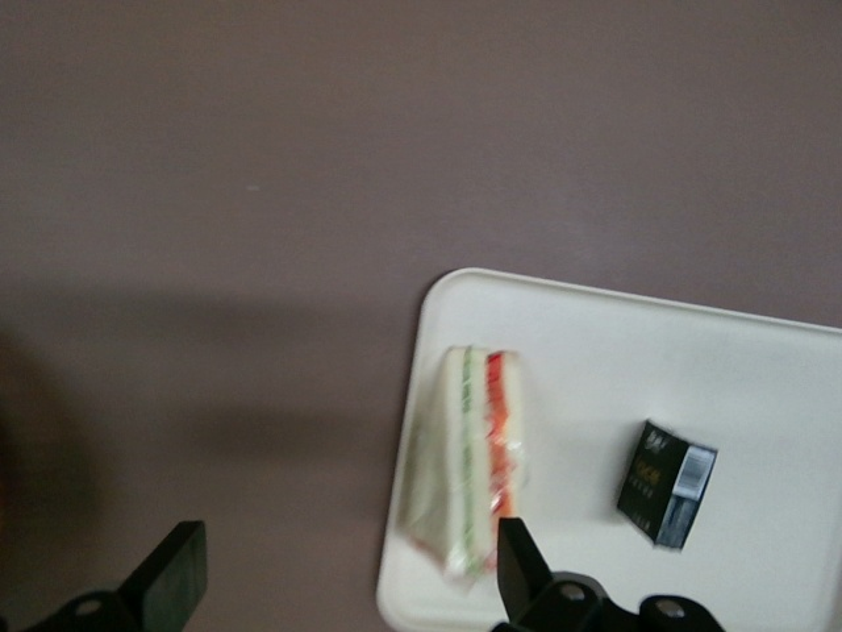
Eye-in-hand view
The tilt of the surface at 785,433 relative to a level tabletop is 0 degrees.
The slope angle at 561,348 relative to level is 0 degrees.
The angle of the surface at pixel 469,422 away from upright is 43 degrees.
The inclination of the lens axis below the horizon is 83 degrees.
